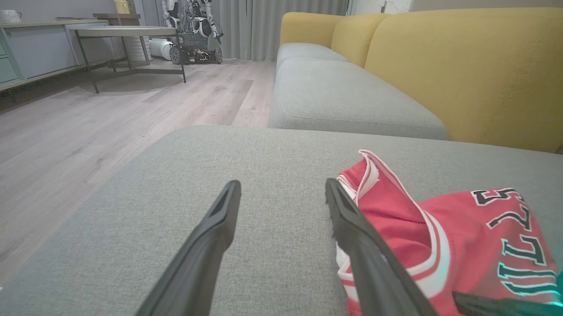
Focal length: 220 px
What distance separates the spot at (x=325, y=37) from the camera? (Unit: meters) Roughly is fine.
2.6
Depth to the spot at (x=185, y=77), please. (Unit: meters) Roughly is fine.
2.2
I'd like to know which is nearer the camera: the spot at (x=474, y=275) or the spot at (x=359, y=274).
spot at (x=359, y=274)
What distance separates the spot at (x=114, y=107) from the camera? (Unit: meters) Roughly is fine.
1.5
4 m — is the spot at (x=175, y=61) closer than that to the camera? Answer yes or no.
Yes
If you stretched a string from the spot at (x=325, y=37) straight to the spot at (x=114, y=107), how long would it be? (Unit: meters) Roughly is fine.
2.3
